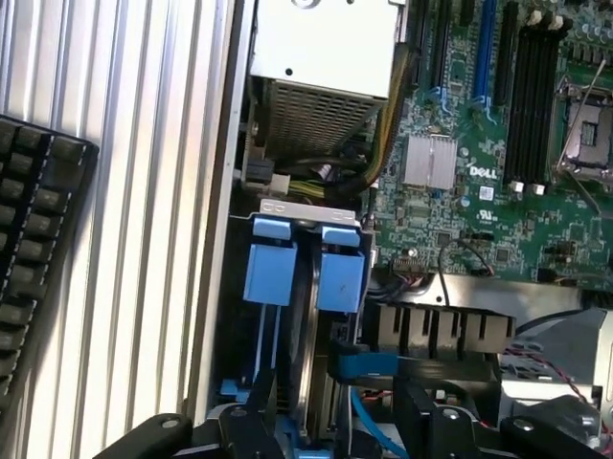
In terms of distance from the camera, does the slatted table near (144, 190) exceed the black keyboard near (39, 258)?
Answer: yes
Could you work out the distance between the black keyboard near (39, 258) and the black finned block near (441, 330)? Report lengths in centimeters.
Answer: about 28.6 centimeters
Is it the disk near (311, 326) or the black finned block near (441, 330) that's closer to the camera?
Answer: the disk
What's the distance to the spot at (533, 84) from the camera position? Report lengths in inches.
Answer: about 13.1 inches
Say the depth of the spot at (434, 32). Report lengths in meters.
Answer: about 0.322 meters
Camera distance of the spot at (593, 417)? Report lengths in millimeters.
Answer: about 191 millimeters
